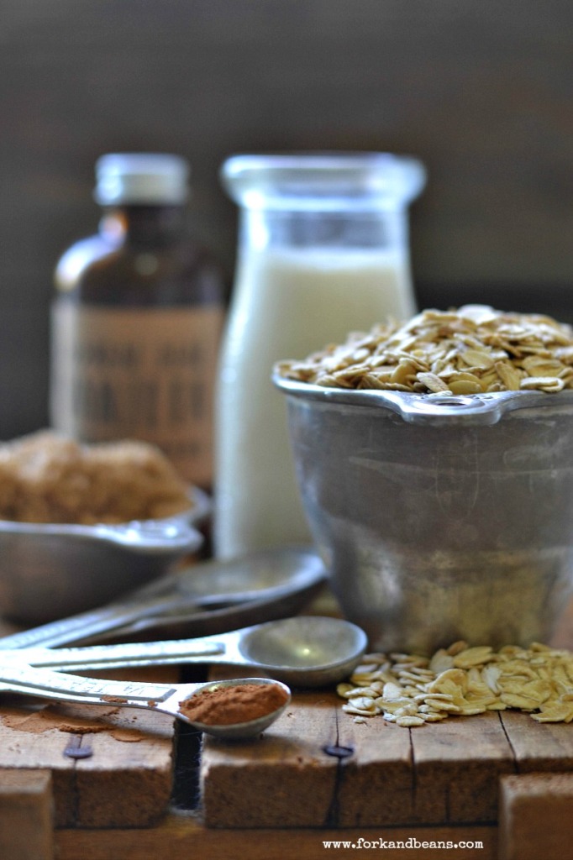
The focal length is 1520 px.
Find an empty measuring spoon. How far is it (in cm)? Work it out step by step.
Pixel: (240, 647)
Endpoints: (0, 659), (364, 647)
Size in pixels = √((364 − 0)² + (659 − 647)²) = 364 px
Actual size ≈ 8.7 cm
Depth = focal length × actual size / size in pixels = 1520 × 8.7 / 364 = 36.3 cm
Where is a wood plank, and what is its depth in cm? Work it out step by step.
Pixel: (275, 771)
Endpoints: (206, 820), (334, 727)
Size in pixels = √((334 − 206)² + (820 − 727)²) = 158 px
Actual size ≈ 3.4 cm
Depth = focal length × actual size / size in pixels = 1520 × 3.4 / 158 = 32.7 cm
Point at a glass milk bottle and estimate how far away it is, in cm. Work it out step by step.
Pixel: (299, 312)
Endpoints: (227, 556), (348, 153)
Size in pixels = √((348 − 227)² + (556 − 153)²) = 421 px
Actual size ≈ 12.3 cm
Depth = focal length × actual size / size in pixels = 1520 × 12.3 / 421 = 44.4 cm
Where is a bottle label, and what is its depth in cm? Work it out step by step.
Pixel: (138, 379)
Endpoints: (51, 330), (212, 420)
Size in pixels = √((212 − 51)² + (420 − 330)²) = 184 px
Actual size ≈ 5.9 cm
Depth = focal length × actual size / size in pixels = 1520 × 5.9 / 184 = 48.7 cm
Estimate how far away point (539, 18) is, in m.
0.571
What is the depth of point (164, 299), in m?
0.490
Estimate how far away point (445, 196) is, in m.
0.583
